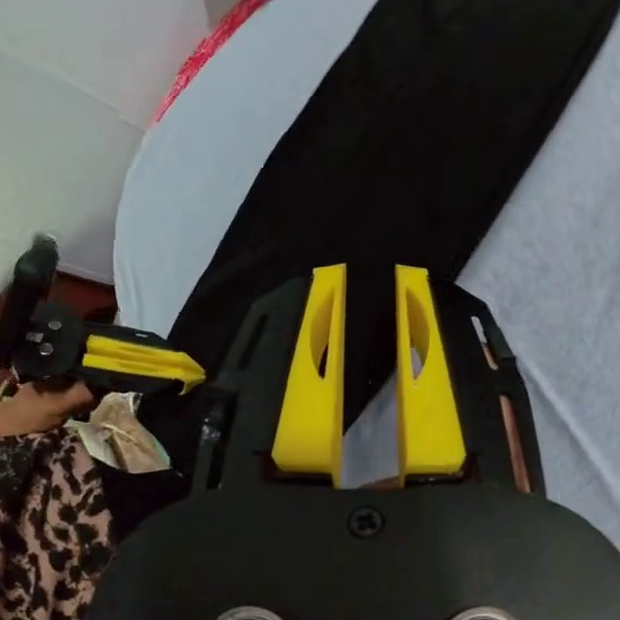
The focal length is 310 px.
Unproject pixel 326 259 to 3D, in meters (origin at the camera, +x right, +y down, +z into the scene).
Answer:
(0.015, -0.046, 0.282)

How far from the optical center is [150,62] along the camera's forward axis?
880 millimetres

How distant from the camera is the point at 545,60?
17.4 cm

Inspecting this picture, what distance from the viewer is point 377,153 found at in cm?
27.0

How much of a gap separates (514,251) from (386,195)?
4.78 inches

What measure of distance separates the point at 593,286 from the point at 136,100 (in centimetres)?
142.9

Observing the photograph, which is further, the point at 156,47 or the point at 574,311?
the point at 156,47

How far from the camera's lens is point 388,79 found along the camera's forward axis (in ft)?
0.913

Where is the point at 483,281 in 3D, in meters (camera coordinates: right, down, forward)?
(0.124, -0.019, 0.200)

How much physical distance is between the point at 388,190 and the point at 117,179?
133.0cm

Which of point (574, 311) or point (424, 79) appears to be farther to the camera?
point (424, 79)

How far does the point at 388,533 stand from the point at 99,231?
1598mm

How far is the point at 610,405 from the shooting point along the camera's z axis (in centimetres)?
13.1

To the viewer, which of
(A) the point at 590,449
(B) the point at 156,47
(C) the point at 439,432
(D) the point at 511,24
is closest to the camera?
(C) the point at 439,432

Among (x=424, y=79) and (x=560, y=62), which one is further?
(x=424, y=79)

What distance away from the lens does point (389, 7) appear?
300 mm

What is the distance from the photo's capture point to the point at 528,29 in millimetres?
185

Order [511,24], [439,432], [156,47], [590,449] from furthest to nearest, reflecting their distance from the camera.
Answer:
[156,47] → [511,24] → [590,449] → [439,432]

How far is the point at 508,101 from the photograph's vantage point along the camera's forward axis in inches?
7.70

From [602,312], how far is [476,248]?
0.103 metres

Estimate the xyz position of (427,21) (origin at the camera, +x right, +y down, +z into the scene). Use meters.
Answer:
(0.127, -0.352, 0.260)

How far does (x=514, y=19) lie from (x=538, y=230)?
26.7cm

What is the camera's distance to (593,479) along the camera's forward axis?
12.8 cm
